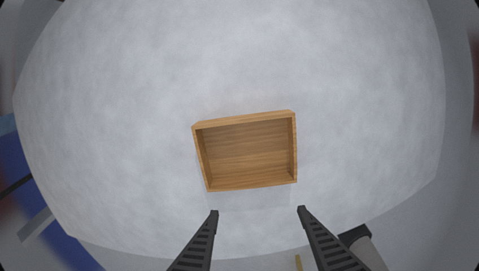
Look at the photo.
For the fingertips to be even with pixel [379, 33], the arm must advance 5 inches.
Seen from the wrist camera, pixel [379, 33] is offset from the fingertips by 9 inches right.
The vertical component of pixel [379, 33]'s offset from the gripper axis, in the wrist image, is 9 inches up.
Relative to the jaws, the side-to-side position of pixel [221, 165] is 2 inches left.
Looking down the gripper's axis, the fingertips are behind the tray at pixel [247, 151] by 5 inches.
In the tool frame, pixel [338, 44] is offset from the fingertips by 5 inches right, 7 inches up and 5 inches forward.
